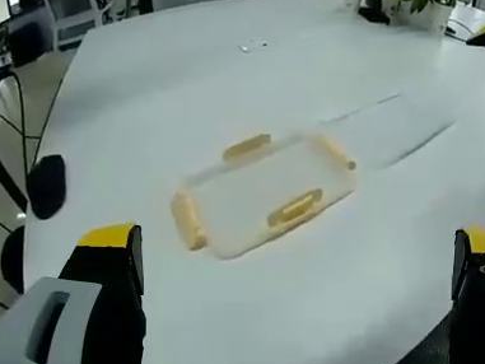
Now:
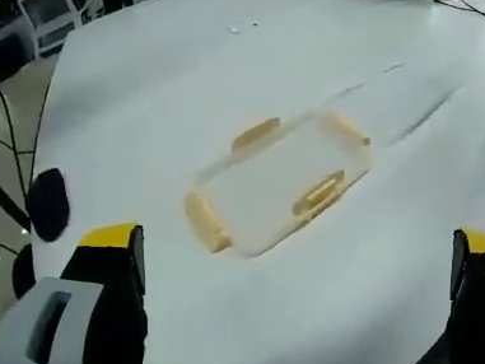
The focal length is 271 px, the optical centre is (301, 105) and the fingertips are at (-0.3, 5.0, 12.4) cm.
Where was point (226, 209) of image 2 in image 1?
[208, 212]
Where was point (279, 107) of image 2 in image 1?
[273, 125]
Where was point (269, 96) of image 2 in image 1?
[266, 113]
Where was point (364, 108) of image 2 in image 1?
[356, 134]
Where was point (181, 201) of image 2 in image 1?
[169, 201]
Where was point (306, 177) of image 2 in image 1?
[285, 193]
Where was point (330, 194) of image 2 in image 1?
[306, 210]
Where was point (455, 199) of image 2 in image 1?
[436, 228]
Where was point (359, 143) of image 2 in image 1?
[345, 166]
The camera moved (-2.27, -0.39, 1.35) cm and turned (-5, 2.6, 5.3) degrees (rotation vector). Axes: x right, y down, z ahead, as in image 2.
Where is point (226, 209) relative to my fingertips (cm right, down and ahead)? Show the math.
In image 1: (208, 212)
Lens distortion: large, but it mostly cancels out here
Corrected for the turn = (208, 212) rotated by (5, -2.6, -5.3) degrees = (206, 195)
Parallax in x = 206 - 226 = -20 px
Pixels from centre = 206 - 301 = -95 px
Depth = (focal length * move right - pixels from centre * move ahead) / parallax = (271 * (-2.27) - (-95) * 1.35) / (-20) = (-615.17 - (-128.25)) / (-20) = -486.92 / (-20) = 24.3 cm
Right of the camera ≈ -7.4 cm
Down from the camera ≈ 10.1 cm
From the fingertips = (right, down, depth) - fingertips = (-7.4, 10.1, 24.3) - (-0.3, 5.0, 12.4) = (-7.1, 5.1, 11.9) cm
If I closed now, would that point be between the fingertips? no
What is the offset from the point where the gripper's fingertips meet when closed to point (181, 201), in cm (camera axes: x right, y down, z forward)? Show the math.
In image 1: (169, 201)
Lens distortion: too large to triangulate
Depth by eye ≈ 24.2 cm
Right of the camera ≈ -12.1 cm
Down from the camera ≈ 9.7 cm
From the fingertips = (right, down, depth) - fingertips = (-12.1, 9.7, 24.2) - (-0.3, 5.0, 12.4) = (-11.8, 4.7, 11.8) cm
If I closed now, would that point be between the fingertips? no
